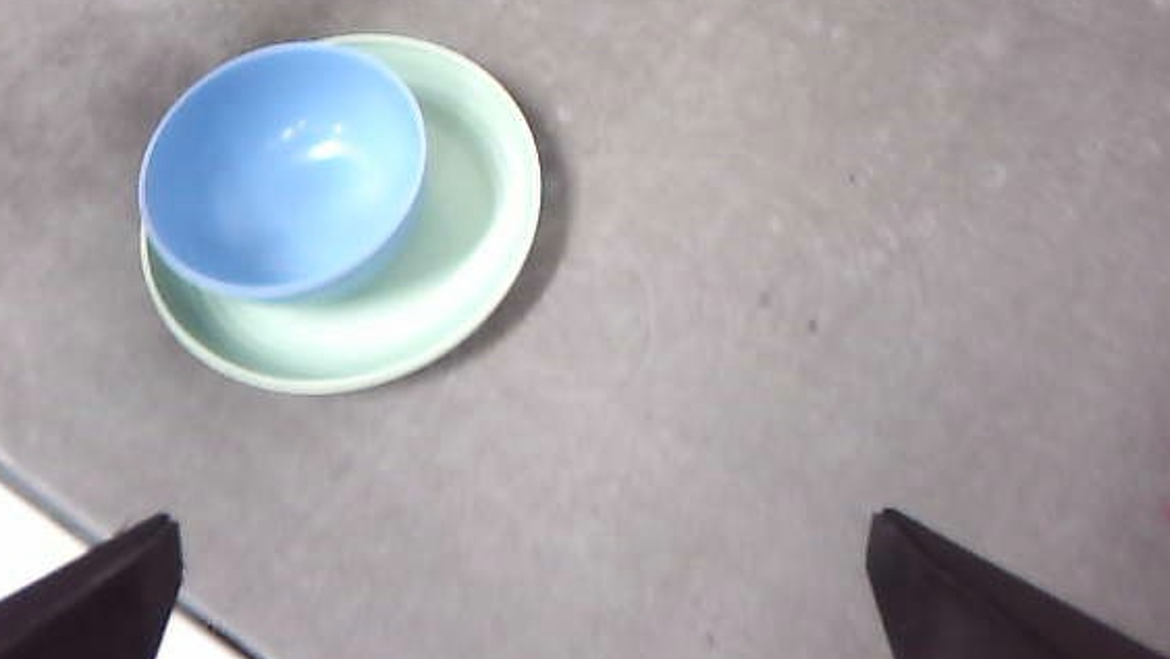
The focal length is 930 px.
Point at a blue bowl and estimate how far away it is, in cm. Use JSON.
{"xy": [283, 165], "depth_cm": 48.6}
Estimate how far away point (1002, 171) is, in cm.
45.2
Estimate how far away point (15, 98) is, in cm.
54.0
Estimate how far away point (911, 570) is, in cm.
10.9
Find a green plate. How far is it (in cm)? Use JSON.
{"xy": [356, 335], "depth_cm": 44.8}
